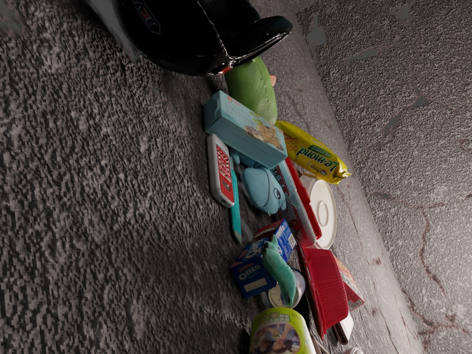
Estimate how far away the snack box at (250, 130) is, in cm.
86.0
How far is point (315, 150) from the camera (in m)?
1.119
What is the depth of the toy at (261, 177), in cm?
89.4
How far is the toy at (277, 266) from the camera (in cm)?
66.7
